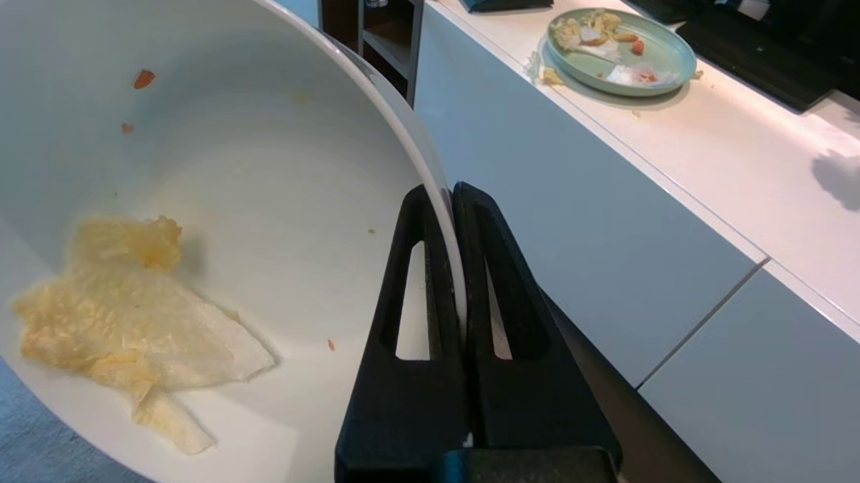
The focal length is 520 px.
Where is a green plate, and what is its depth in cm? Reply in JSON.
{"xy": [622, 52], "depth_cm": 71.9}
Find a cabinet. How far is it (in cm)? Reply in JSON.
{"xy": [599, 190], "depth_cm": 64.3}
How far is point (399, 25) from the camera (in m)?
1.01
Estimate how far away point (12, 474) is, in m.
0.70
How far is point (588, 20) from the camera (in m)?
0.75
